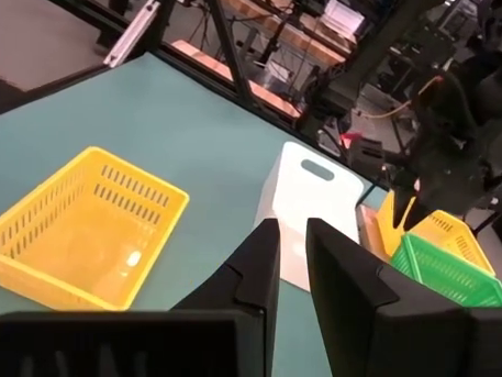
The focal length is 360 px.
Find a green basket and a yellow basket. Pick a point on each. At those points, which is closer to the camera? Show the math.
Green basket: pixel (434, 267), depth ~ 44.6 cm
Yellow basket: pixel (73, 245), depth ~ 32.5 cm
Depths: 32.5 < 44.6
Closer: yellow basket
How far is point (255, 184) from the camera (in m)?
0.540
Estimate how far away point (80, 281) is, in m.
0.303
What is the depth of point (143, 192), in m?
0.369
